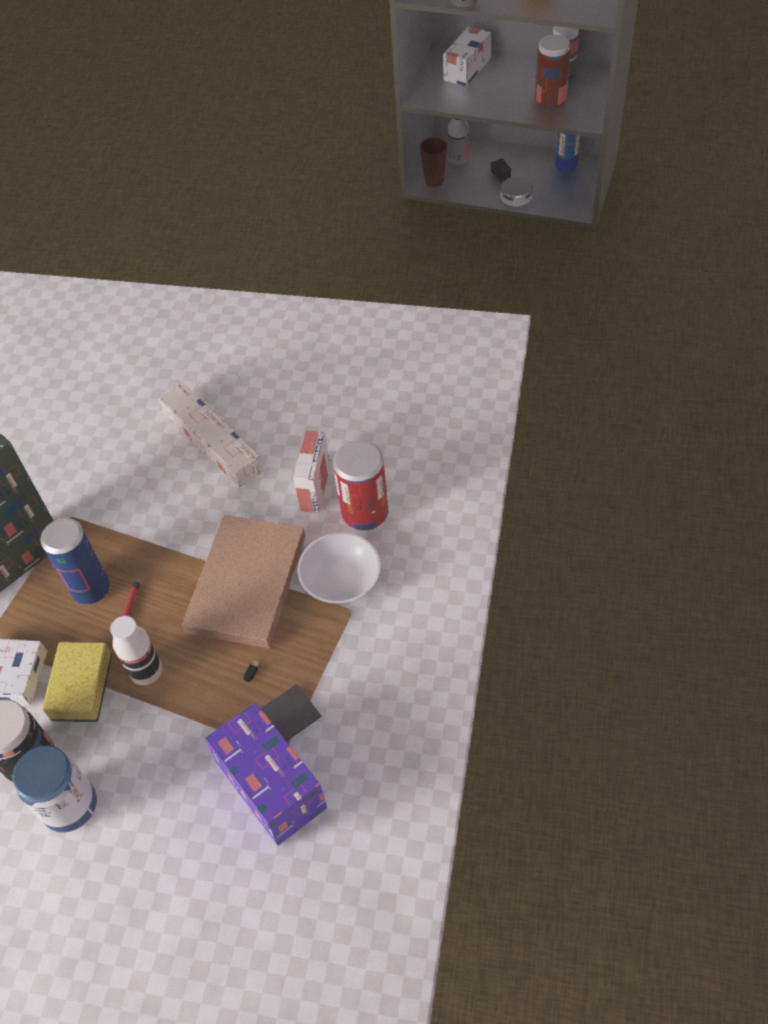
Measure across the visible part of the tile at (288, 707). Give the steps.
Physical span ≈ 5.4 cm
Endpoints: (279, 695), (303, 729)
Apparent span = √((303 − 279)² + (729 − 695)²) = 42 px
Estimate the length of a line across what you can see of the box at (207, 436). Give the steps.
Physical span ≈ 5.2 cm
Endpoints: (198, 446), (223, 421)
Apparent span = √((223 − 198)² + (446 − 421)²) = 35 px
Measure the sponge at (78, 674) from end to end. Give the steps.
Physical span ≈ 9.9 cm
Endpoints: (69, 721), (85, 642)
Apparent span = √((85 − 69)² + (721 − 642)²) = 81 px
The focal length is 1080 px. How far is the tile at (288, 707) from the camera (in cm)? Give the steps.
Distance from the camera = focal length × physical span ÷ apparent span = 1080 × 5.4 ÷ 42 = 138.9 cm
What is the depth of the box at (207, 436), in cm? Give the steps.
Distance from the camera = focal length × physical span ÷ apparent span = 1080 × 5.2 ÷ 35 = 160.5 cm
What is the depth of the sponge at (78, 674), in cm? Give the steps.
Distance from the camera = focal length × physical span ÷ apparent span = 1080 × 9.9 ÷ 81 = 132.0 cm
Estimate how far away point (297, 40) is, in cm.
336.6
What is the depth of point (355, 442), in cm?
141.8
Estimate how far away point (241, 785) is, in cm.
120.5
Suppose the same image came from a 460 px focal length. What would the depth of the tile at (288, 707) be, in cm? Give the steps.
Distance from the camera = focal length × physical span ÷ apparent span = 460 × 5.4 ÷ 42 = 59.1 cm
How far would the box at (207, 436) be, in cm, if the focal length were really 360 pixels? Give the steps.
Distance from the camera = focal length × physical span ÷ apparent span = 360 × 5.2 ÷ 35 = 53.5 cm
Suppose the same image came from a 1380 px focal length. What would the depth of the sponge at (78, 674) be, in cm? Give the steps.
Distance from the camera = focal length × physical span ÷ apparent span = 1380 × 9.9 ÷ 81 = 168.7 cm
